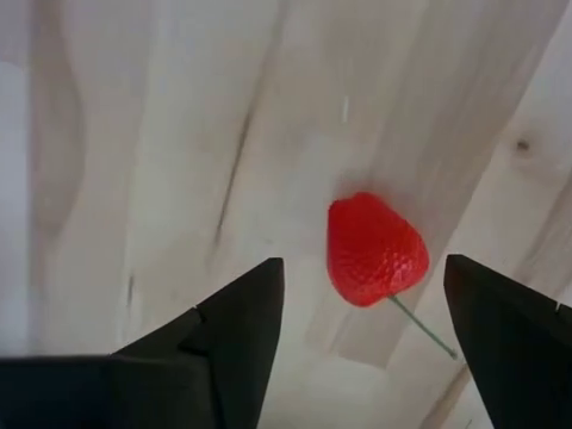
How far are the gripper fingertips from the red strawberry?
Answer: About 1.0 in
